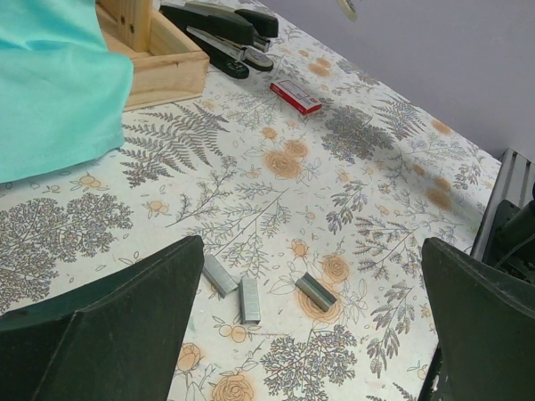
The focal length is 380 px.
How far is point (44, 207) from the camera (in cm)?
29.2
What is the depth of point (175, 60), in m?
0.406
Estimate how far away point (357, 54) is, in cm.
79.5
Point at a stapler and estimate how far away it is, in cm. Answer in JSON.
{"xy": [231, 33], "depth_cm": 50.6}
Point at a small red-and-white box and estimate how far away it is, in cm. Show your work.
Pixel: (284, 88)
Endpoints: (275, 81), (315, 111)
Span in pixels = sqrt((315 - 275)^2 + (111 - 81)^2) = 50 px
Actual span ≈ 7.3 cm
Distance from the camera = focal length * actual span / span in pixels = 380 * 7.3 / 50 = 55.5 cm
